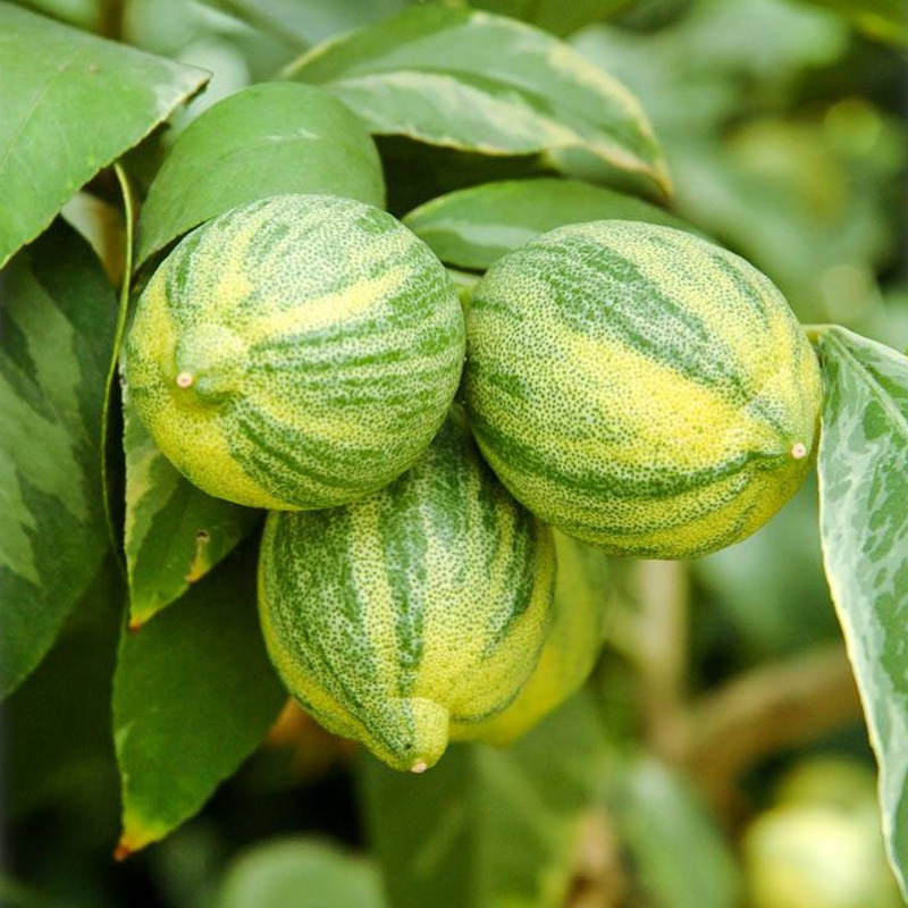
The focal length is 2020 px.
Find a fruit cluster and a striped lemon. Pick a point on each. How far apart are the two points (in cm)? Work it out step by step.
Fruit cluster: pixel (403, 468), depth: about 33.9 cm
Striped lemon: pixel (641, 388), depth: about 33.2 cm
Difference across the image: about 4.1 cm
Depth difference = 33.9 - 33.2 = 0.7 cm
Straight-line distance = sqrt(difference across the image^2 + depth difference^2) = sqrt(4.1^2 + 0.7^2) = 4.2 cm
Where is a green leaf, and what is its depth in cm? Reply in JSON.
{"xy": [488, 93], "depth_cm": 41.1}
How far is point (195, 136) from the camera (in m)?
0.369
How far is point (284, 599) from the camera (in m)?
0.353
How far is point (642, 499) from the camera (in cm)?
33.5
